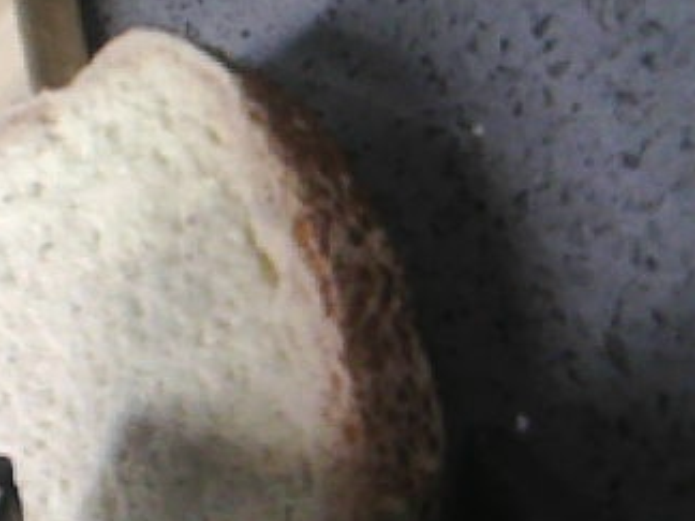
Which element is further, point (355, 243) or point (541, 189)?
point (541, 189)

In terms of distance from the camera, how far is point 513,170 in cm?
14.0

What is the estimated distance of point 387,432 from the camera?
0.109m

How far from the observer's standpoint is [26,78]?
186mm

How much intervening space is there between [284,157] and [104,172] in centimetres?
3.1

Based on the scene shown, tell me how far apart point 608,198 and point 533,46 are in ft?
0.079

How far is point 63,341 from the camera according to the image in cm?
13.8

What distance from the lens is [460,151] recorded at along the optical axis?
146mm

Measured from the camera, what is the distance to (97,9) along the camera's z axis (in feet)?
0.667

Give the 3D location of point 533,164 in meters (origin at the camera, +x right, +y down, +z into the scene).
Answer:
(0.024, -0.012, 0.139)

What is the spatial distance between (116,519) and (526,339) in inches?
2.16

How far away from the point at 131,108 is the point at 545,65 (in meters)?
0.054

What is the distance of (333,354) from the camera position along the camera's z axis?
0.112 m

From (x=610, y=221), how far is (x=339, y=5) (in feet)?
0.190

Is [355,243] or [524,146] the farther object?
[524,146]

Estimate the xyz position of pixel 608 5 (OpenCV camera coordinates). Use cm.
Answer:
(3.2, -3.2, 13.6)

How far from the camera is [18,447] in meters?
0.140

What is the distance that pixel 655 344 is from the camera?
0.125 m

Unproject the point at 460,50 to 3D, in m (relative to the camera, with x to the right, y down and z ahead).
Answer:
(0.015, -0.029, 0.149)

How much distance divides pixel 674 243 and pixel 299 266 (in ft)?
0.142
